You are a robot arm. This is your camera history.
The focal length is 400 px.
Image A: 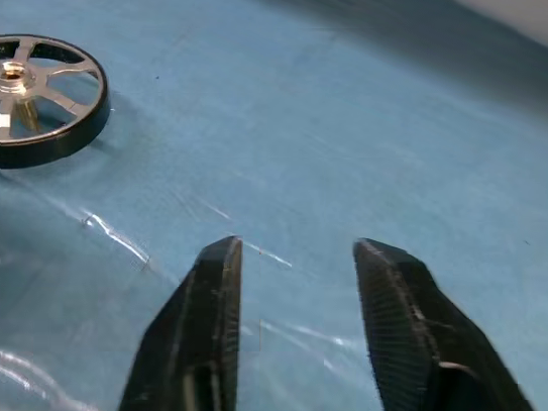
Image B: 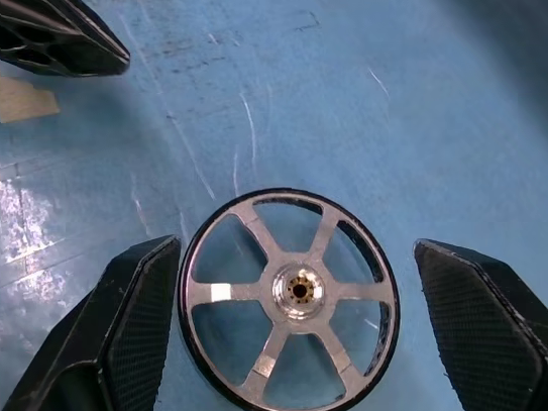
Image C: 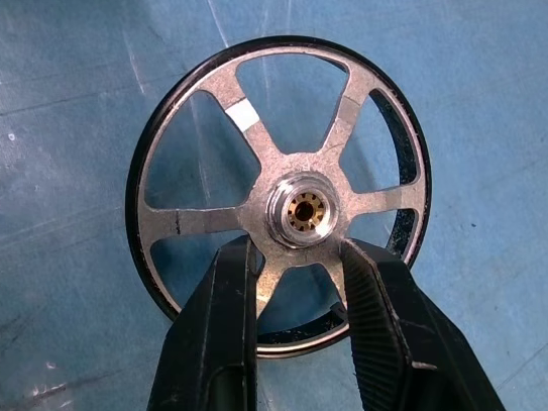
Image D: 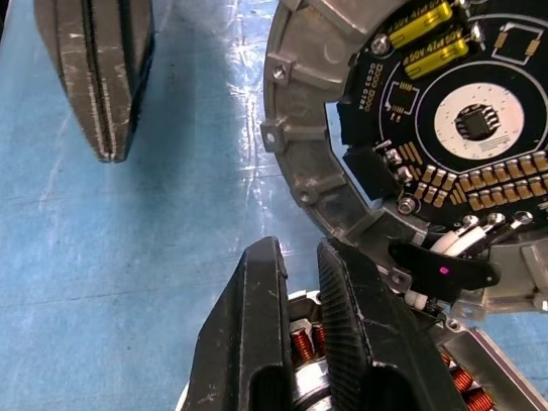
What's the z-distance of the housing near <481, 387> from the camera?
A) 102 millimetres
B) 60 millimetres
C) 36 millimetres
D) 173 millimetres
A)
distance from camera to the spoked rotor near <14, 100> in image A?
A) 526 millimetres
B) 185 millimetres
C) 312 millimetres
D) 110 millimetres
B)
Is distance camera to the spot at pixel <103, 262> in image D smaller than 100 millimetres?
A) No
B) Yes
A)
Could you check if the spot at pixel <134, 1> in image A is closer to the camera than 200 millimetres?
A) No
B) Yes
A)
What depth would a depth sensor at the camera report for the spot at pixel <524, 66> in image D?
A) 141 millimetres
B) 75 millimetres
B)
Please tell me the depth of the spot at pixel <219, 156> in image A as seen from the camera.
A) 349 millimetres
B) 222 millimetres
B)
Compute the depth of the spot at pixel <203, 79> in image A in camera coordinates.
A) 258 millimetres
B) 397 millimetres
A)
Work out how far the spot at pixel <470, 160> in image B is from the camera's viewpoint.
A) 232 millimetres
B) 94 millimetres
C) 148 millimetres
A)
